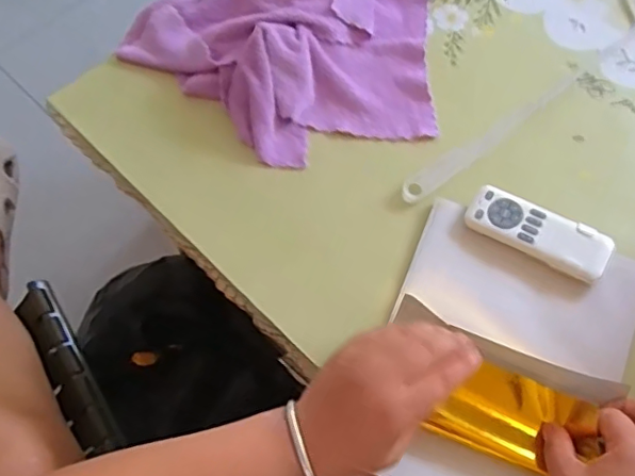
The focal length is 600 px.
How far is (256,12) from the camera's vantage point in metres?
0.629

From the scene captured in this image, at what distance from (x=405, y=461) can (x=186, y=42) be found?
0.466 m

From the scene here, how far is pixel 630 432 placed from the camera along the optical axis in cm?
37.1

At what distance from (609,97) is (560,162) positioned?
0.103m

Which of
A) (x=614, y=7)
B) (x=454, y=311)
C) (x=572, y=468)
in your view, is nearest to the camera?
(x=572, y=468)

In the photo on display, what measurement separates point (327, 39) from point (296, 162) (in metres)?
0.132

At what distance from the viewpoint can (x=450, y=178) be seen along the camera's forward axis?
1.809 ft

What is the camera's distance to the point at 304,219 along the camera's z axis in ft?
1.850

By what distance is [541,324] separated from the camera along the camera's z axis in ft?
1.562

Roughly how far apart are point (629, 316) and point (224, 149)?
0.399 metres

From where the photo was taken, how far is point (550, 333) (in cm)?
47.1

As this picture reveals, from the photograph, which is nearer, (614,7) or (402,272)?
(402,272)

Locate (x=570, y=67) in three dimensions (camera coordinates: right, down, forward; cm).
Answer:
(26.1, -17.0, 61.9)

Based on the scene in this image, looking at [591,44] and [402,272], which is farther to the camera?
[591,44]

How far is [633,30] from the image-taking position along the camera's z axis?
0.640 meters

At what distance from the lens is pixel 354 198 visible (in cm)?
56.2

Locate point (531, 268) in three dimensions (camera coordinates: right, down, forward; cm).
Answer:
(18.3, 2.8, 49.5)

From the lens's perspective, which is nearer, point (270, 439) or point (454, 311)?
point (270, 439)

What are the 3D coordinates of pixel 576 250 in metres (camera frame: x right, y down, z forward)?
(0.219, 0.012, 0.487)

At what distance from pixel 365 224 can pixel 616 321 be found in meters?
0.231

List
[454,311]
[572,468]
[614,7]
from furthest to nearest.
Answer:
1. [614,7]
2. [454,311]
3. [572,468]

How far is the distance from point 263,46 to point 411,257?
24.1cm

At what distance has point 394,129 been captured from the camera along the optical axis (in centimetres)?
59.6
